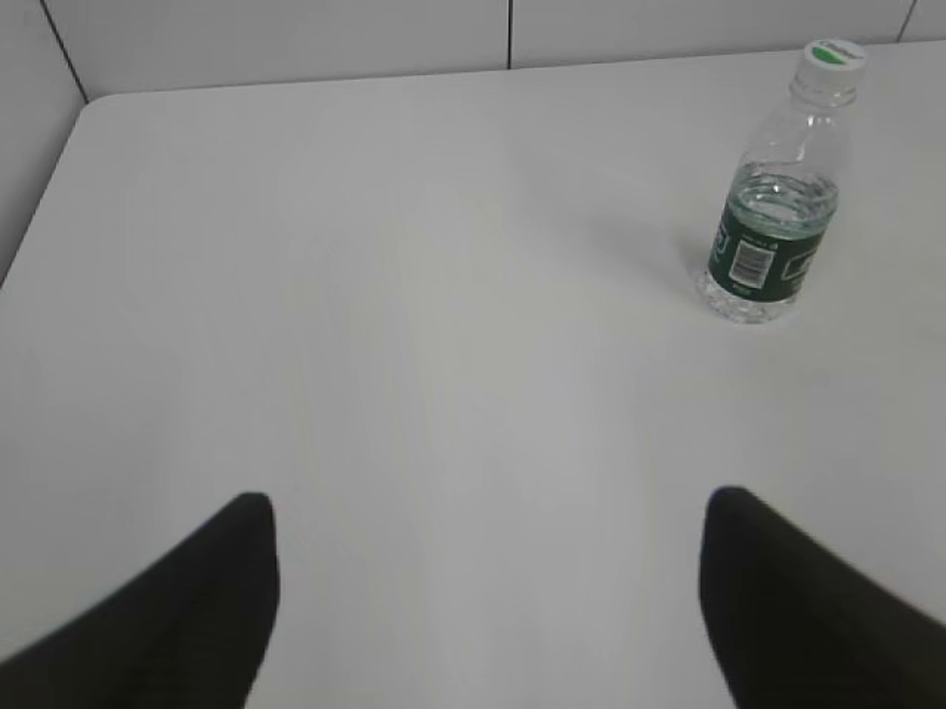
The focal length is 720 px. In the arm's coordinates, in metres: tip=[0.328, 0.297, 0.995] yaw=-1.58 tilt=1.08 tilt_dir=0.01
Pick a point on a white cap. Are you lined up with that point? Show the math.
White cap: at (832, 65)
Spot straight below the gripper: below the image
Gap right in the image ≈ 0.172 m
Gap up in the image ≈ 0.292 m
Image right, in the arm's axes = (cos(yaw), sin(yaw)) = (cos(-1.58), sin(-1.58)) = (-0.009, -1.000)
Image up, in the arm's axes = (-sin(yaw), cos(yaw)) = (1.000, -0.009)
Move = gap right × image right + gap up × image up = 0.172 × (-0.009, -1.000) + 0.292 × (1.000, -0.009) = (0.290, -0.175) m
Target = tip + move = (0.328, 0.297) + (0.290, -0.175) = (0.618, 0.122) m
Length of the move = √(0.290² + (-0.175)²) = 0.339 m
Lined up (within 0.02 m)? 0.339 ≥ 0.02, so no
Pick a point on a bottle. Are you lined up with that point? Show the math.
Bottle: at (784, 192)
Spot straight below the gripper: below the image
Gap right in the image ≈ 0.167 m
Gap up in the image ≈ 0.283 m
Image right, in the arm's axes = (cos(yaw), sin(yaw)) = (cos(-1.58), sin(-1.58)) = (-0.009, -1.000)
Image up, in the arm's axes = (-sin(yaw), cos(yaw)) = (1.000, -0.009)
Move = gap right × image right + gap up × image up = 0.167 × (-0.009, -1.000) + 0.283 × (1.000, -0.009) = (0.281, -0.170) m
Target = tip + move = (0.328, 0.297) + (0.281, -0.170) = (0.609, 0.127) m
Length of the move = √(0.281² + (-0.170)²) = 0.328 m
Lined up (within 0.02 m)? 0.328 ≥ 0.02, so no
